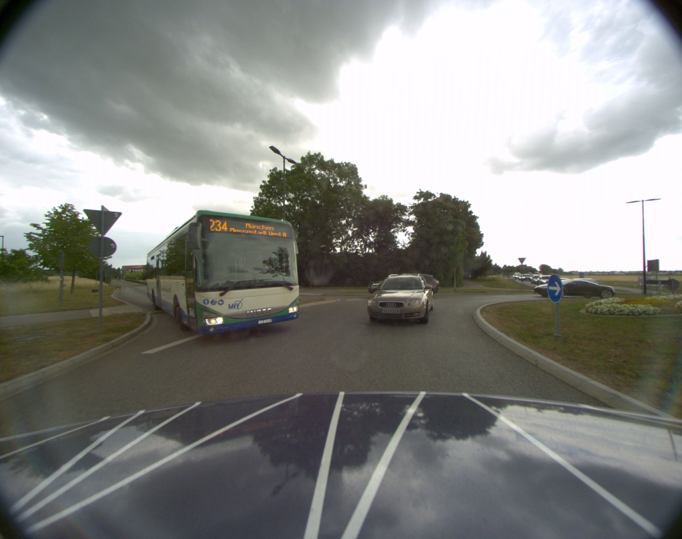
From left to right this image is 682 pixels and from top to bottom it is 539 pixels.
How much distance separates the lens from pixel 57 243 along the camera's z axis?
15.6 meters

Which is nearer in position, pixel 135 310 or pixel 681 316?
pixel 681 316

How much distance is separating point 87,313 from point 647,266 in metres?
40.1

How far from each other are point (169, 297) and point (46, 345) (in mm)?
2593

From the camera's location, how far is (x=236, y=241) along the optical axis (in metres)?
5.65

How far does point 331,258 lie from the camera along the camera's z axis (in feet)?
104

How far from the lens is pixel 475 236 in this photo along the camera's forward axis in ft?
116

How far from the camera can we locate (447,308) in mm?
10209

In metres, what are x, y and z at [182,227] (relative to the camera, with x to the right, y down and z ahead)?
(-3.70, -1.04, 5.57)

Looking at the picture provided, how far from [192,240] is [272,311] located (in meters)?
2.38

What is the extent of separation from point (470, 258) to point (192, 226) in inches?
1710

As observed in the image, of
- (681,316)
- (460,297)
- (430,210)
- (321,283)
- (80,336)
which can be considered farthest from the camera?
(321,283)

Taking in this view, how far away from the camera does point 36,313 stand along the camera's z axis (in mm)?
10649

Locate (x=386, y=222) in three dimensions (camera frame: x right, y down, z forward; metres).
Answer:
(7.01, -7.81, 37.90)

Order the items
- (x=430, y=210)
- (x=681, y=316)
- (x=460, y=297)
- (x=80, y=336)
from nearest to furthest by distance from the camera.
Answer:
(x=681, y=316) < (x=80, y=336) < (x=460, y=297) < (x=430, y=210)

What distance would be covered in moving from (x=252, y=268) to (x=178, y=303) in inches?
79.0

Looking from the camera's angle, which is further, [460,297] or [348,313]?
[460,297]

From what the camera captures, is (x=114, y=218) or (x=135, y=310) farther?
(x=135, y=310)

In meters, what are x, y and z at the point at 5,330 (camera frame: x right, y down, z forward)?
(-10.67, 1.85, 7.58)

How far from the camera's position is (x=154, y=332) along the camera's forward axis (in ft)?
24.0

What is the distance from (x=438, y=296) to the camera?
15.9m

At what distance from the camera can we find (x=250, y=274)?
689 centimetres

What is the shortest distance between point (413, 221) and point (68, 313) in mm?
36416
